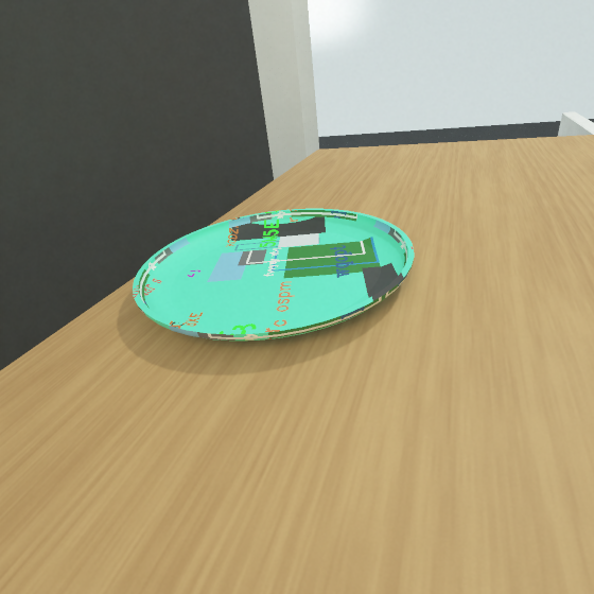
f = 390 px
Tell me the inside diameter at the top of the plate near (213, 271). 18.1 centimeters
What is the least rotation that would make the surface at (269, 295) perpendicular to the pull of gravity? 0°
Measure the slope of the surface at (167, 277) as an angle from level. 21°
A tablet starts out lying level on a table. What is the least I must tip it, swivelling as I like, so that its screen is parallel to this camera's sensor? 60°
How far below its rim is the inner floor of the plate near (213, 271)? 1.3 centimeters
